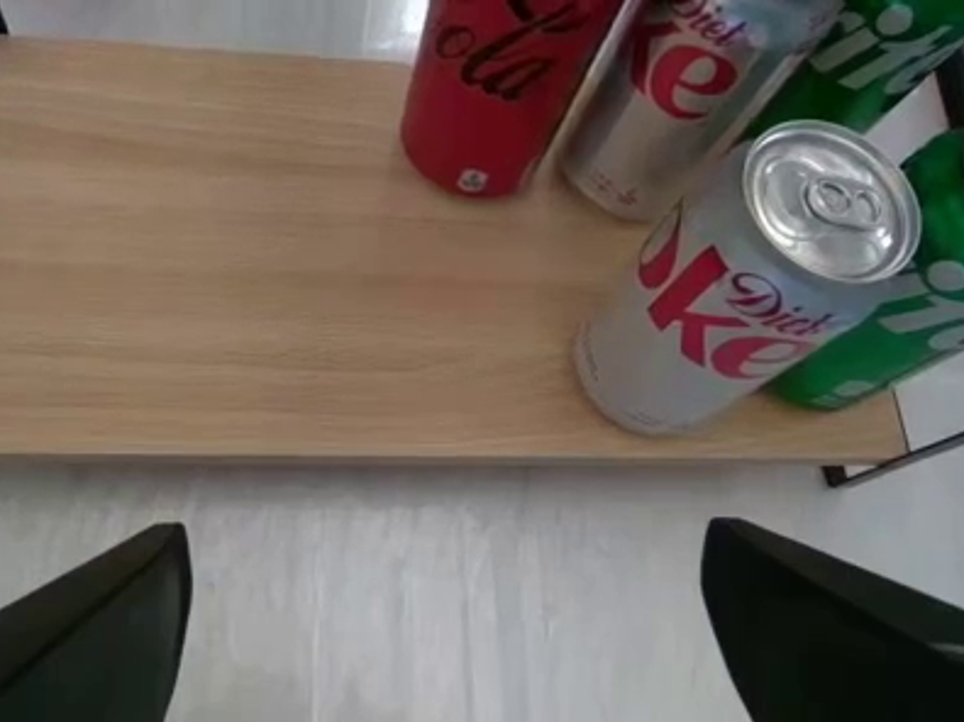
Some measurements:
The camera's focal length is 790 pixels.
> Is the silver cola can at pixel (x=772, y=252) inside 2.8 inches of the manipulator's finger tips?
No.
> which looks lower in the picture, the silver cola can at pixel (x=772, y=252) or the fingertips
The fingertips.
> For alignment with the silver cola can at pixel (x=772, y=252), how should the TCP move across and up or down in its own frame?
Right: 4.0 inches, up: 1.1 inches.
